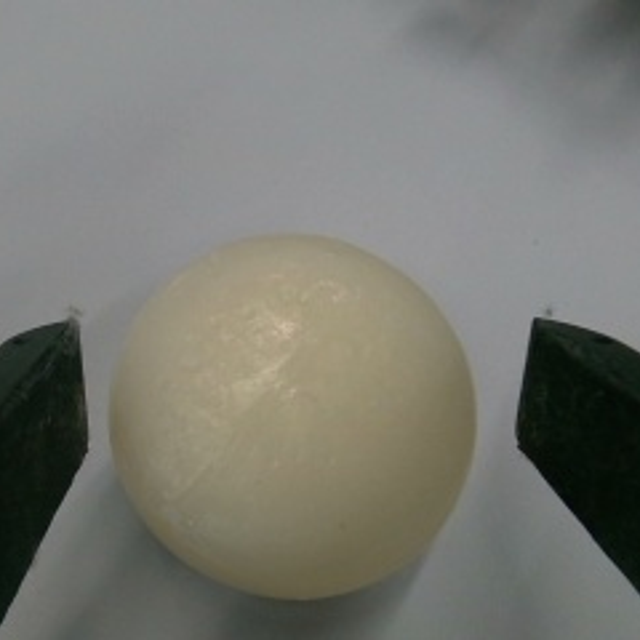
Any idea how wide the smooth cream ball at (292, 404) is? Tell me briefly. Looks like 6.2 centimeters.
From this vantage point, how far off is the smooth cream ball at (292, 404)? Tell me briefly. Maybe 9.5 centimeters.
